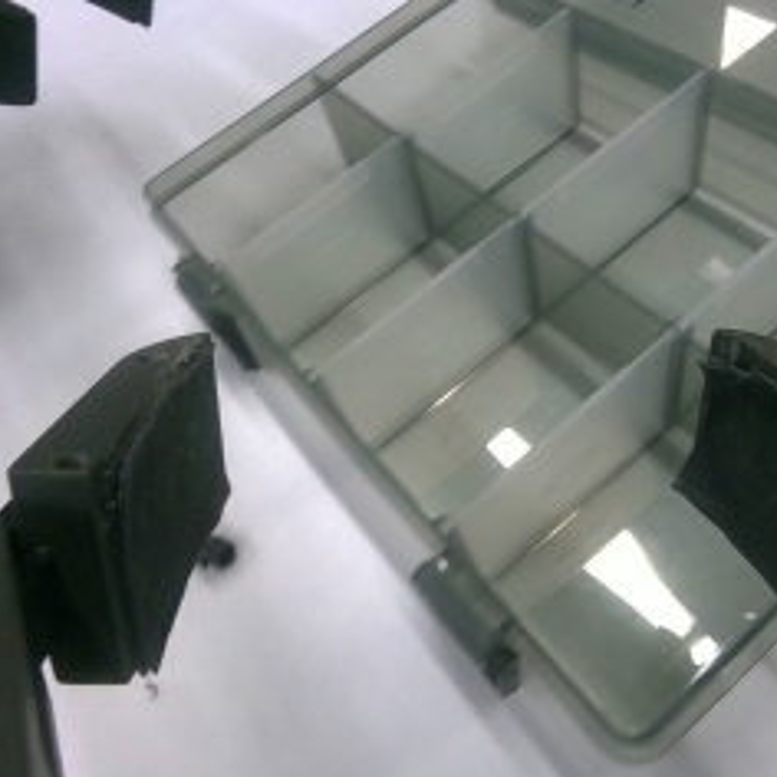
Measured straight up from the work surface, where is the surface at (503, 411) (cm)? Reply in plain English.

Measured up from the work surface, the surface at (503, 411) is at 0.0 cm.

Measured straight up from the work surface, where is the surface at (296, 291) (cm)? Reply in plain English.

The surface at (296, 291) is 1.8 cm above the work surface.

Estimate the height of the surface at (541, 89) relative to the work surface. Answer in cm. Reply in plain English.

The surface at (541, 89) is 2.4 cm above the work surface.

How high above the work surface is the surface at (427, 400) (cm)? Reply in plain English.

Measured up from the work surface, the surface at (427, 400) is at 0.0 cm.

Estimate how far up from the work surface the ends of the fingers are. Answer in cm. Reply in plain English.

The tool tip's height over the work surface is 7.0 cm.

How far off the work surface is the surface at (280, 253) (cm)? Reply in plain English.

Measured up from the work surface, the surface at (280, 253) is at 3.4 cm.

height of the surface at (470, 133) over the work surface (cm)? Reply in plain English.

The surface at (470, 133) is 2.7 cm above the work surface.

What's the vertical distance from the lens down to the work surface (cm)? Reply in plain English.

The lens's height over the work surface is 16.8 cm.

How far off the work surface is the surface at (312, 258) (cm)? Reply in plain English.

The surface at (312, 258) is 2.5 cm above the work surface.

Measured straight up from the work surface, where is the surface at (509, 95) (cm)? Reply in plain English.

The surface at (509, 95) is 2.9 cm above the work surface.

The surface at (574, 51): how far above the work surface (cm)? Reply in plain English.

The surface at (574, 51) is 2.9 cm above the work surface.

